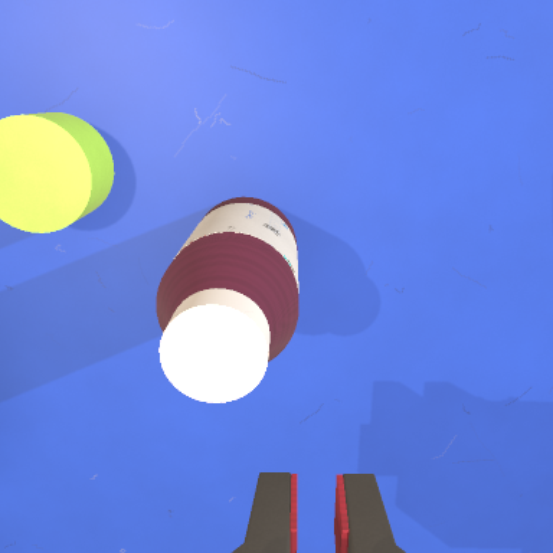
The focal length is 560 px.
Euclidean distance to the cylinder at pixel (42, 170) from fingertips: 6.3 in
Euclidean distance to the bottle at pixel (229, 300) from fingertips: 2.6 in
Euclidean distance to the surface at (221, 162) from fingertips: 5.9 in
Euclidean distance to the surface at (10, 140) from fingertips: 6.8 in
